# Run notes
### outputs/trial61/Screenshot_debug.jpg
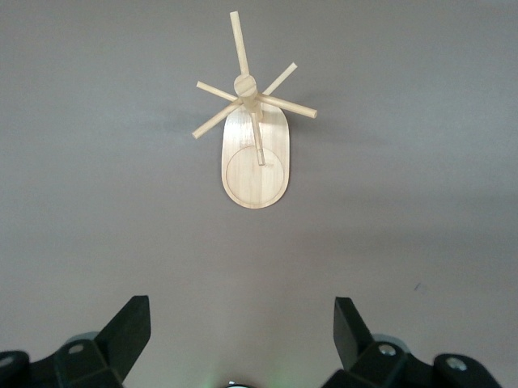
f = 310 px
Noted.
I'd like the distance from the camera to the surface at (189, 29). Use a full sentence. Looking through the camera, the surface at (189, 29) is about 60.4 centimeters away.
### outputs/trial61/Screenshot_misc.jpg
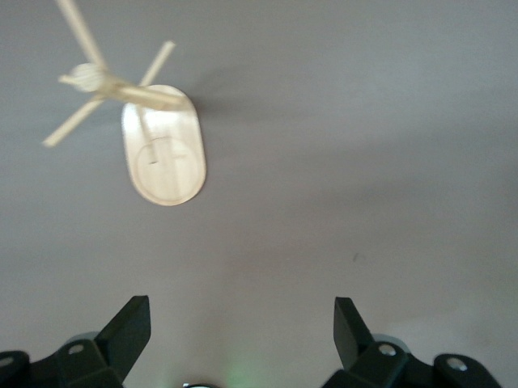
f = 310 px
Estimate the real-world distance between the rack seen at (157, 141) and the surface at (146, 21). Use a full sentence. The distance separating the rack seen at (157, 141) and the surface at (146, 21) is roughly 20.2 centimeters.
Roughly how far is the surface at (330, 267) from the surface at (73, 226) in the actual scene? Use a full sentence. The real-world distance between the surface at (330, 267) and the surface at (73, 226) is approximately 51.6 centimeters.
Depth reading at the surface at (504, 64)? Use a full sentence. The camera depth at the surface at (504, 64) is 61.0 centimeters.
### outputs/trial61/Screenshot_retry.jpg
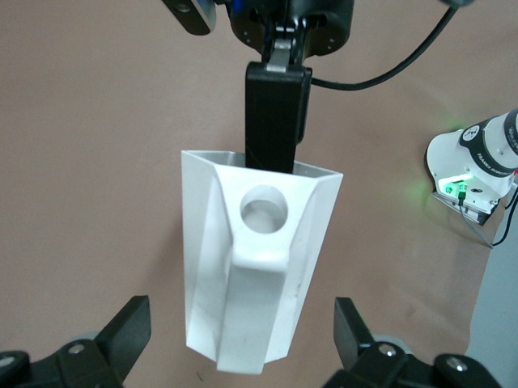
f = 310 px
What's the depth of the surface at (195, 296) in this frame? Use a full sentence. The distance between the camera and the surface at (195, 296) comes out to 21.9 centimeters.
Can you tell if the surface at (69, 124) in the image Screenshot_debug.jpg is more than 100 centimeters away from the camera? nope
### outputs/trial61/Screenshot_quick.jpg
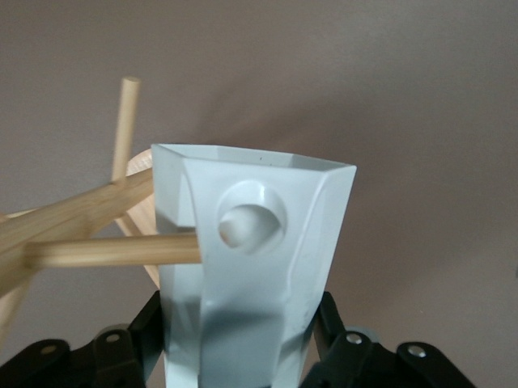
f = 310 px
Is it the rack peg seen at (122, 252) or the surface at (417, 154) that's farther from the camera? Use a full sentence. Of the rack peg seen at (122, 252) and the surface at (417, 154), the camera is farther from the surface at (417, 154).
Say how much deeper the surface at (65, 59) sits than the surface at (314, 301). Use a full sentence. The additional distance from the camera to the surface at (65, 59), beyond the surface at (314, 301), is 19.9 centimeters.
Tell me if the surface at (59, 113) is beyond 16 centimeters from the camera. yep
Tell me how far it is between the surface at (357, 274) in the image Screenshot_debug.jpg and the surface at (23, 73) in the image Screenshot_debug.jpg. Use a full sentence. The direct distance between the surface at (357, 274) in the image Screenshot_debug.jpg and the surface at (23, 73) in the image Screenshot_debug.jpg works out to 79.9 centimeters.
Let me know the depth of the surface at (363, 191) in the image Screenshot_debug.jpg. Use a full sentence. The camera depth at the surface at (363, 191) in the image Screenshot_debug.jpg is 64.3 centimeters.
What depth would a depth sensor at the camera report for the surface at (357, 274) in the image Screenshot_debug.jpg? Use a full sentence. The surface at (357, 274) in the image Screenshot_debug.jpg appears at a camera distance of 66.8 centimeters.
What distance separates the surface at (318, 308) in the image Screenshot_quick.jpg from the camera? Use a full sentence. The depth of the surface at (318, 308) in the image Screenshot_quick.jpg is 13.9 centimeters.
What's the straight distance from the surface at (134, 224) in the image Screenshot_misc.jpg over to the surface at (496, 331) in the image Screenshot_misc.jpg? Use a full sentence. A string stretched from the surface at (134, 224) in the image Screenshot_misc.jpg to the surface at (496, 331) in the image Screenshot_misc.jpg would measure 85.9 centimeters.
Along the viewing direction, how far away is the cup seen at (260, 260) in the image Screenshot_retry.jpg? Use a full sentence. The camera depth at the cup seen at (260, 260) in the image Screenshot_retry.jpg is 17.1 centimeters.
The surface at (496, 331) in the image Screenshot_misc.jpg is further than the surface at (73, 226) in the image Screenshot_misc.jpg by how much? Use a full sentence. From the viewpoint, the surface at (496, 331) in the image Screenshot_misc.jpg is farther than the surface at (73, 226) in the image Screenshot_misc.jpg by approximately 15.2 centimeters.
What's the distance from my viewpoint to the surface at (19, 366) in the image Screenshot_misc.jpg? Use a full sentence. The surface at (19, 366) in the image Screenshot_misc.jpg lies at roughly 9.5 centimeters from the camera.
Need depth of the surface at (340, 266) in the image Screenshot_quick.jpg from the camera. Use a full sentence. The surface at (340, 266) in the image Screenshot_quick.jpg has a depth from the camera of 39.9 centimeters.
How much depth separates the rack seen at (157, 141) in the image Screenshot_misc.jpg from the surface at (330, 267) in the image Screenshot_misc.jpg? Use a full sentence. How much farther the surface at (330, 267) in the image Screenshot_misc.jpg is than the rack seen at (157, 141) in the image Screenshot_misc.jpg from the camera: 9.9 centimeters.
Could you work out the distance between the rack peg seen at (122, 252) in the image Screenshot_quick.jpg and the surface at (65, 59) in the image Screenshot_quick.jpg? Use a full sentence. The real-world distance between the rack peg seen at (122, 252) in the image Screenshot_quick.jpg and the surface at (65, 59) in the image Screenshot_quick.jpg is approximately 31.6 centimeters.
